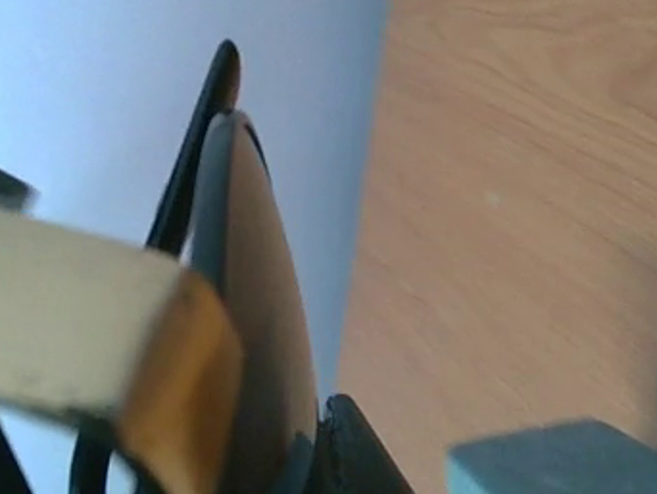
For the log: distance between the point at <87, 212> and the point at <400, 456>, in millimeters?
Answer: roughly 347 mm
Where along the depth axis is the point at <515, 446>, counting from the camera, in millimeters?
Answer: The point at <515, 446> sits about 288 mm away.
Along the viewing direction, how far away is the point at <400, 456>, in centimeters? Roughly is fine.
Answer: Estimated at 56 cm.
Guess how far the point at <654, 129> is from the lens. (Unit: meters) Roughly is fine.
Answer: 0.30 m from the camera.
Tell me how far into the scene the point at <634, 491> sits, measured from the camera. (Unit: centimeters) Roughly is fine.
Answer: Around 26 cm.
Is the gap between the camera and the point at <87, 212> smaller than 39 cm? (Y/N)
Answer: N
